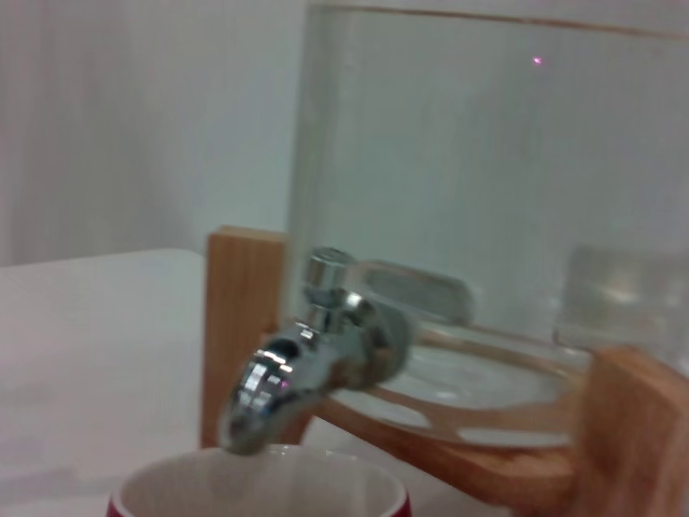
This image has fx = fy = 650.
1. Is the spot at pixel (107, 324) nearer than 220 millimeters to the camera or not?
no
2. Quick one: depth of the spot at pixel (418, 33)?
around 18.8 centimeters
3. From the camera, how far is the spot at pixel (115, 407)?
around 40.3 centimeters
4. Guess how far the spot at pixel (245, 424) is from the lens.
around 17.9 centimeters
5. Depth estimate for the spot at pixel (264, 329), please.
around 28.0 centimeters
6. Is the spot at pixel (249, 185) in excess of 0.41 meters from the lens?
yes
